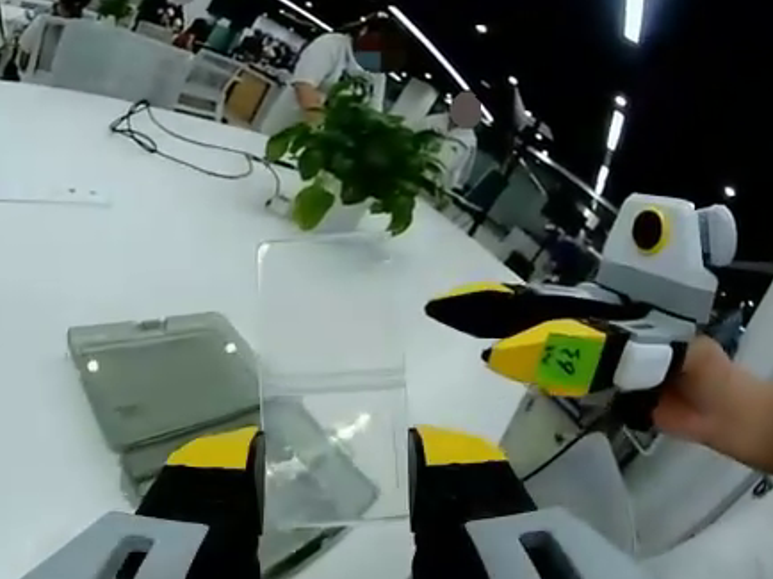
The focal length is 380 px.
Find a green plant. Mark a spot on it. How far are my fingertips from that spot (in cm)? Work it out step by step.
Where the fingertips would meet: at (342, 441), depth ~ 11.6 cm
Green plant: at (357, 155), depth ~ 65.0 cm
Ahead = object depth - fingertip depth = 65.0 - 11.6 = 53.4 cm
Right of the fingertips ~ 4.1 cm
Down from the fingertips ~ -25.4 cm
Distance = sqrt(ahead**2 + right**2 + down**2) = sqrt(53.4**2 + 4.1**2 + (-25.4)**2) = 59.3 cm
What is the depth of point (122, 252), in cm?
40.1
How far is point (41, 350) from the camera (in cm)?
23.9
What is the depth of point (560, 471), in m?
0.300
